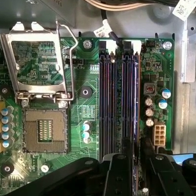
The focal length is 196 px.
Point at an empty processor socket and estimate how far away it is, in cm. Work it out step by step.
Position in the image: (43, 130)
Endpoints: (23, 131), (66, 131)
Size in the image = 66 - 23 = 43 px
Physical size ~ 4.0 cm
Distance = focal length * physical size / size in the image = 196 * 4.0 / 43 = 18.2 cm
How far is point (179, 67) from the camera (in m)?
0.187
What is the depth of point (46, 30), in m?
0.149
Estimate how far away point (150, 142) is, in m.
0.160
